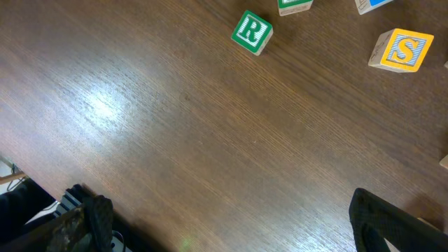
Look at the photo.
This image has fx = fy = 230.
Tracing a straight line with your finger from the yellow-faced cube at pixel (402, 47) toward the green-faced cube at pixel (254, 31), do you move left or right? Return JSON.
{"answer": "left"}
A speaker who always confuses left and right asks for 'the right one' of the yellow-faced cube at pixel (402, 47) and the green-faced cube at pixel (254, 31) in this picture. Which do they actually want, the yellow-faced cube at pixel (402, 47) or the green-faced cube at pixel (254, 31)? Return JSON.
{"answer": "the green-faced cube"}
